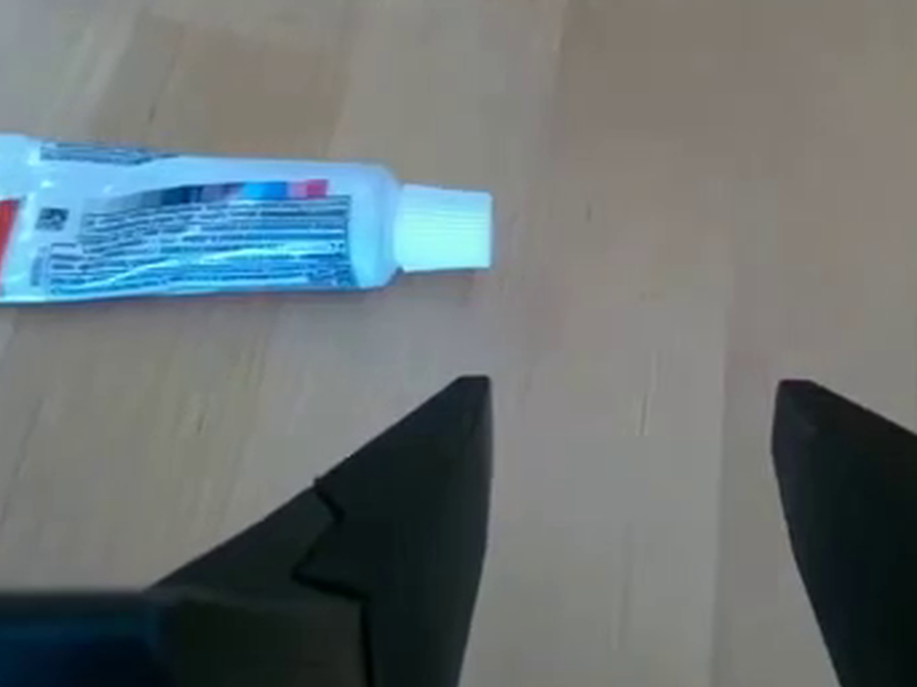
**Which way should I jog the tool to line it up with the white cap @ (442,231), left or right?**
Left

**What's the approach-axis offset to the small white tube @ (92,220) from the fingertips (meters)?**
0.062 meters

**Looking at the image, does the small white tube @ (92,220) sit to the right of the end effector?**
No

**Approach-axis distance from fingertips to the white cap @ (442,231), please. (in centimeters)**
6.9 centimeters

